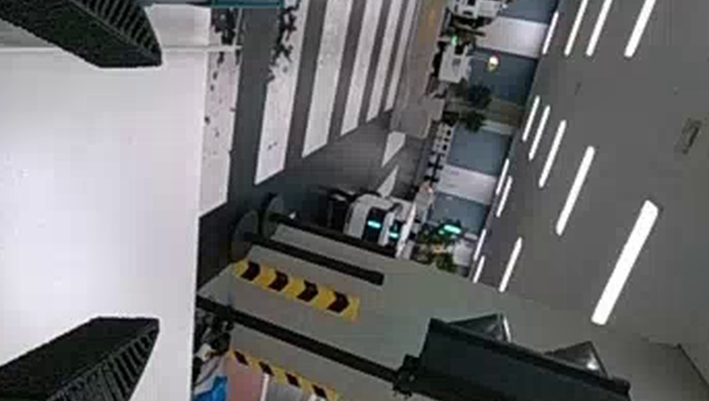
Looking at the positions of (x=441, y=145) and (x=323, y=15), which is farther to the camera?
(x=441, y=145)

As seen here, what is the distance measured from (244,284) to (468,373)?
4.940 feet

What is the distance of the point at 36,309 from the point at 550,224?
23.956 feet

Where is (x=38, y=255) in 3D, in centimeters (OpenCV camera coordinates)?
(-30.5, 5.3, 41.2)

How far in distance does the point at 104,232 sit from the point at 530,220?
28.613 ft

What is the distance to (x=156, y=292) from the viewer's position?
0.625m

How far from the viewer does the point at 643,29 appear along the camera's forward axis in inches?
207.85

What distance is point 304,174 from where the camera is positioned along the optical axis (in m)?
3.537

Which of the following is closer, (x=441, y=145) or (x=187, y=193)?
(x=187, y=193)

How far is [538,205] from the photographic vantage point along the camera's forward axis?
8.202 m

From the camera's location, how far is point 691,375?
8.564 ft

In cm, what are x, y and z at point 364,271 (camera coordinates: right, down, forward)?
(5.2, 39.3, 249.1)

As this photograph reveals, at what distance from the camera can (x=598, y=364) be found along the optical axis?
5.892 ft

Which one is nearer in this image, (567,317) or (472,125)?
(567,317)

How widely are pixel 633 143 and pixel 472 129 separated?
9679 millimetres

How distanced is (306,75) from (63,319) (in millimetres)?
2674

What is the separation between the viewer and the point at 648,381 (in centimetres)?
247.3

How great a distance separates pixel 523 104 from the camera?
13.675 meters

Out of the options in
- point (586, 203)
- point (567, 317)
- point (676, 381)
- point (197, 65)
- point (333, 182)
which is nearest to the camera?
point (197, 65)

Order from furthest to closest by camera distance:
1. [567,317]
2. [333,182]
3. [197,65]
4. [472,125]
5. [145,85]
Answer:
1. [472,125]
2. [333,182]
3. [567,317]
4. [197,65]
5. [145,85]

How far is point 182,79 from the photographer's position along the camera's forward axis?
0.548 m

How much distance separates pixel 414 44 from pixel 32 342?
21.698 feet

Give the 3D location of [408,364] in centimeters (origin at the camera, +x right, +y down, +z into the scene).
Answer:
(20.3, 63.2, 174.6)
